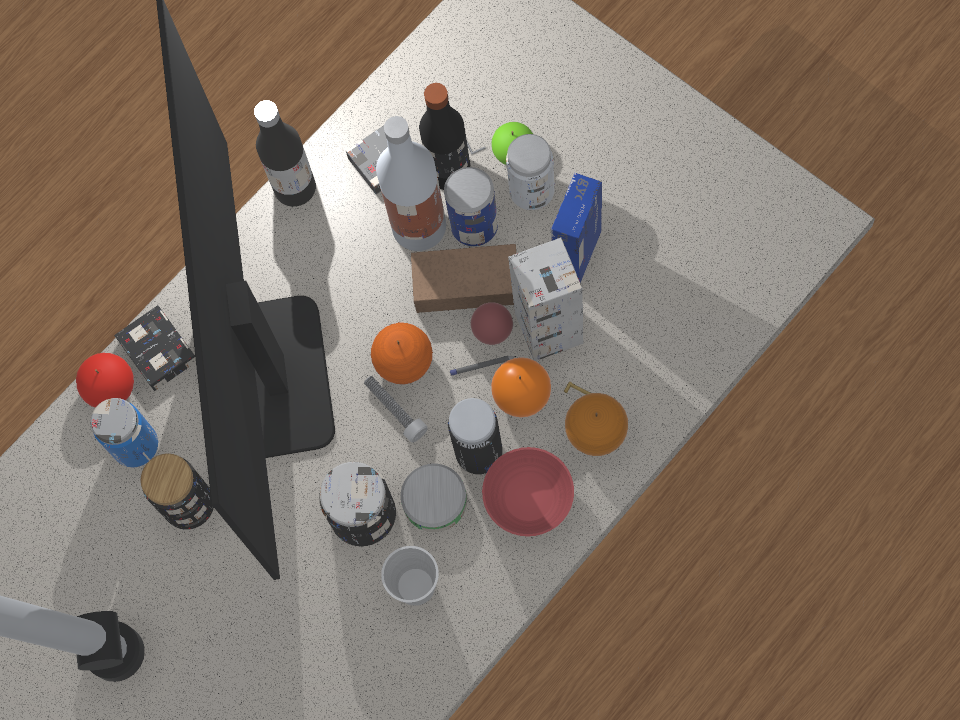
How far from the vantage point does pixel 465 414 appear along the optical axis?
2162 millimetres

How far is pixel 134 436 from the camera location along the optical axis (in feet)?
7.317

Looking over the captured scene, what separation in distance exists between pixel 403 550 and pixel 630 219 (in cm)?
56.7

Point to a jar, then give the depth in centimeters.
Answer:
[177,491], 216.4 centimeters

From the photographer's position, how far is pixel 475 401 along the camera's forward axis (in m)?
2.167

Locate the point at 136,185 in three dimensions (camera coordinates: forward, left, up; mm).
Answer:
(3260, 643, 327)

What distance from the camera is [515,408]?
88.95 inches

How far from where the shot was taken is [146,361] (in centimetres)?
234.1

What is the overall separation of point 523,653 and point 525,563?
722mm

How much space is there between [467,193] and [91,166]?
1231mm

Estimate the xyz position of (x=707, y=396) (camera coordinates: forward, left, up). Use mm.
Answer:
(2305, -301, -48)

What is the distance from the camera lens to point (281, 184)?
2364mm

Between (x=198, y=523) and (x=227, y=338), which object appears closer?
(x=227, y=338)

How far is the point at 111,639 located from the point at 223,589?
178 millimetres

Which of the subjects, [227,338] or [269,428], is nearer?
[227,338]

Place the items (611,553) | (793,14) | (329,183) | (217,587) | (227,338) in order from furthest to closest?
1. (793,14)
2. (611,553)
3. (329,183)
4. (217,587)
5. (227,338)

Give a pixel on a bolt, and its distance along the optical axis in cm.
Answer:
[397, 411], 230.1 cm

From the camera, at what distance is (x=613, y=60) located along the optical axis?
8.126 feet

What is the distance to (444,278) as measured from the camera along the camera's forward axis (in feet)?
7.657
